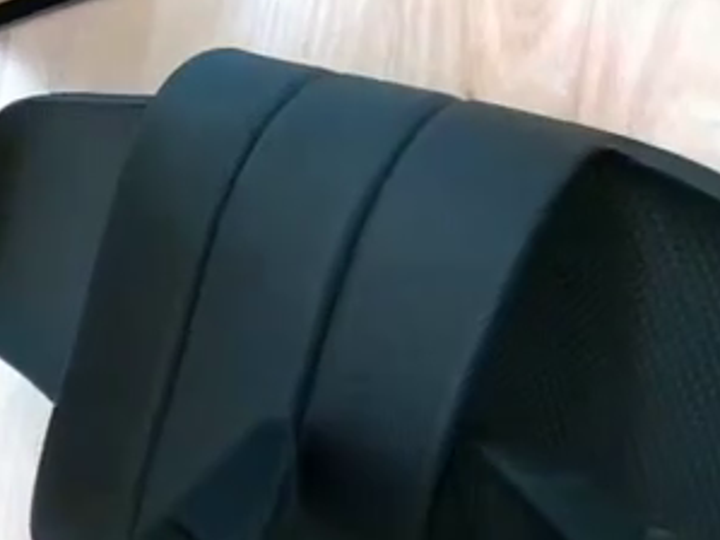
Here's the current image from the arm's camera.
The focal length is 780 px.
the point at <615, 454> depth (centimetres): 11
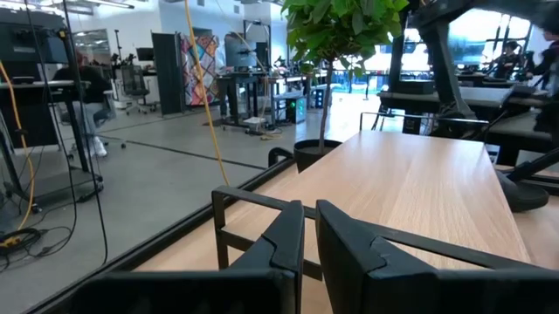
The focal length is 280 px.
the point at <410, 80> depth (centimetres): 115
